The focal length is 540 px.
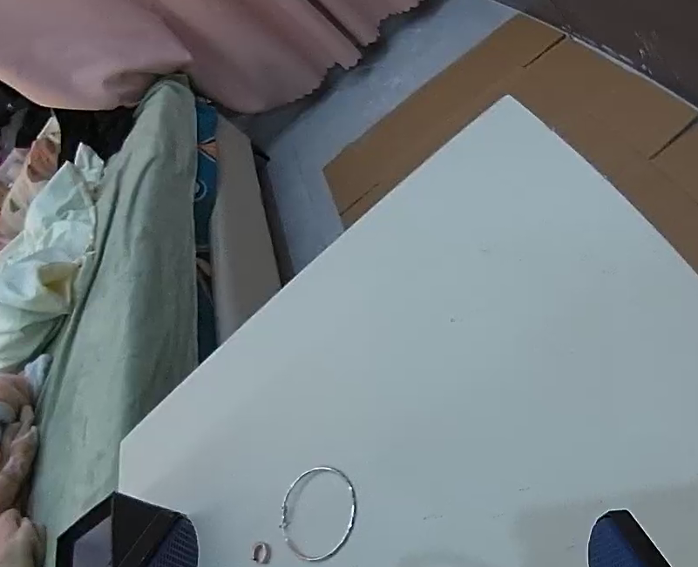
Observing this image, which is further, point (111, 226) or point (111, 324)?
point (111, 226)

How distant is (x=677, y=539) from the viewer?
137 mm

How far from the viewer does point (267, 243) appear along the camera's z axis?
1149mm

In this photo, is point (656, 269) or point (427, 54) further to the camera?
point (427, 54)

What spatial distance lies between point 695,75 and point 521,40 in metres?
0.553

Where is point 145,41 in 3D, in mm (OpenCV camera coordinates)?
(-578, -705, 1341)

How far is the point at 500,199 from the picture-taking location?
10.90 inches

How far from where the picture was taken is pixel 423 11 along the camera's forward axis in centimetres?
156.5

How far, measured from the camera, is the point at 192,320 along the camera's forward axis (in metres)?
0.723

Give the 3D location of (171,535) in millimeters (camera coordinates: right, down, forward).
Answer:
(-37, 49, 95)

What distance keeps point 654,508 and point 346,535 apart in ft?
0.476

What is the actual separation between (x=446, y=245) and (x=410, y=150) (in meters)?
0.946

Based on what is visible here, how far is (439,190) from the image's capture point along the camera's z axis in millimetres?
316

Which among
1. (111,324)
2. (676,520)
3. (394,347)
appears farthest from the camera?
(111,324)

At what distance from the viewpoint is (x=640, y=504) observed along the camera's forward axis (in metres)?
0.153

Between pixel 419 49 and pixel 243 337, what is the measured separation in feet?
4.267

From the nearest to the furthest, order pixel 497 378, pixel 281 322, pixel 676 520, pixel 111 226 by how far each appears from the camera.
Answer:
pixel 676 520
pixel 497 378
pixel 281 322
pixel 111 226

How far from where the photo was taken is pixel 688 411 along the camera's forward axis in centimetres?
15.7

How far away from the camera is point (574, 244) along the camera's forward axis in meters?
0.229

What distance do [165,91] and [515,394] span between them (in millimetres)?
1357

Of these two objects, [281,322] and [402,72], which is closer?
[281,322]

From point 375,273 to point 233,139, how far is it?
129.4cm

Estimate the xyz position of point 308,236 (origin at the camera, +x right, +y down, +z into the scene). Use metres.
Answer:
(-0.099, -0.114, 1.292)
